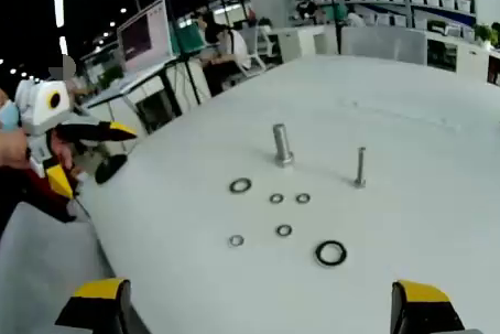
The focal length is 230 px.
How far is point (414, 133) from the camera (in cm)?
35.6
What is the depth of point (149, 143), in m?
0.579
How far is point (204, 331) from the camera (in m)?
0.192
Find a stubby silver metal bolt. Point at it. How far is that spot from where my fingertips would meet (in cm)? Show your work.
Where the fingertips would meet: pixel (257, 289), depth ≈ 12.5 cm
Stubby silver metal bolt: pixel (284, 155), depth ≈ 35.9 cm
Forward = object depth - fingertip depth = 35.9 - 12.5 = 23.4 cm
Right of the fingertips ≈ 4.9 cm
Down from the fingertips ≈ -10.3 cm
Total distance = √(forward² + right² + down²) = √(23.4² + 4.9² + (-10.3)²) = 26.0 cm
